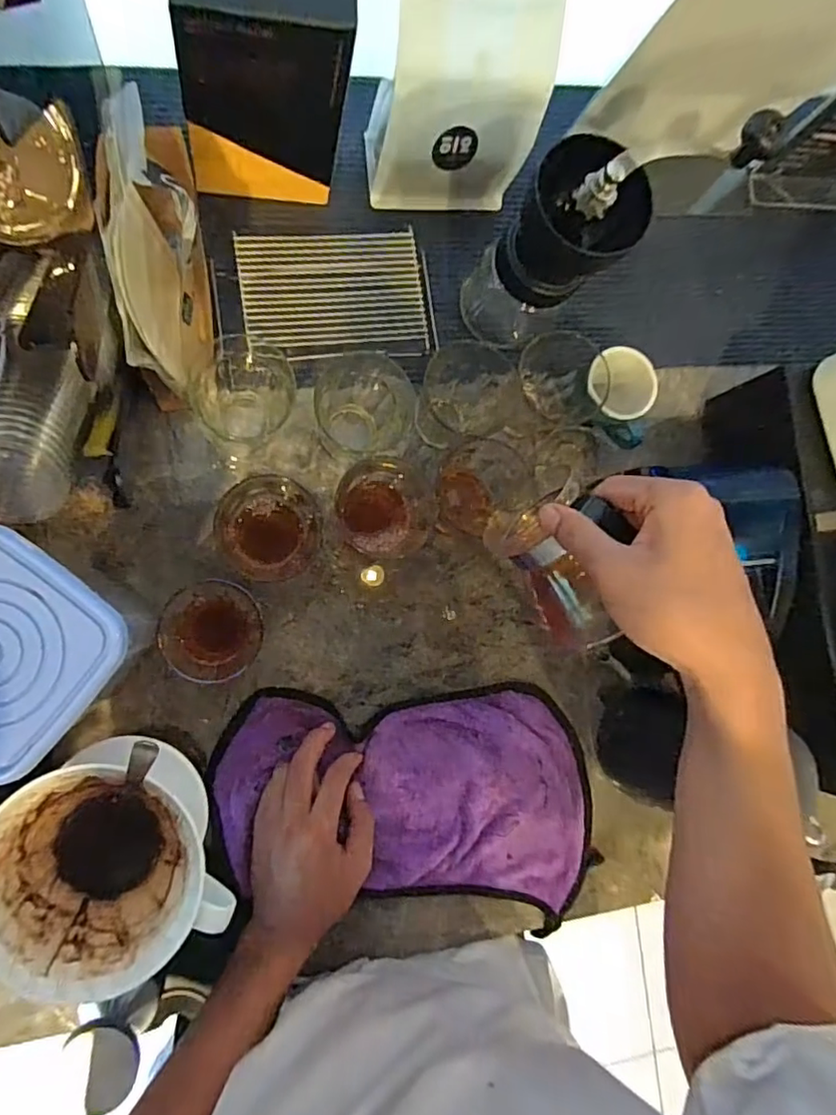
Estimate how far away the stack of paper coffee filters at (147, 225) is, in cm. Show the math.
Edges: (126, 81), (180, 403)
True size ≈ 24.9 cm
Size in pixels = √((180 - 126)² + (403 - 81)²) = 326 px
Focal length ≈ 570 px
Depth = focal length · true size / size in pixels = 570 · 24.9 / 326 = 43.5 cm
